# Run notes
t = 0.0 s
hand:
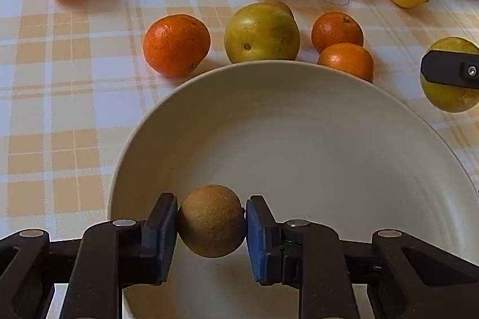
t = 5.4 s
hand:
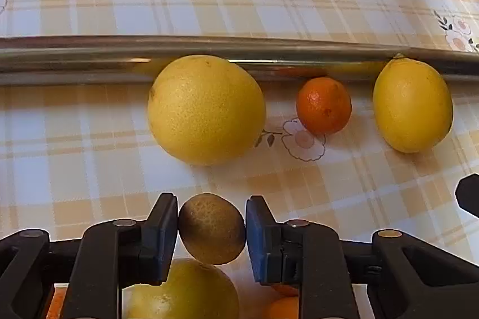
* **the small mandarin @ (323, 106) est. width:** 35 millimeters
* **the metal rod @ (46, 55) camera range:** 206 millimeters
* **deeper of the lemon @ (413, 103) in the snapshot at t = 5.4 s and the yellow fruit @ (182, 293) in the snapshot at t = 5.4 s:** The lemon
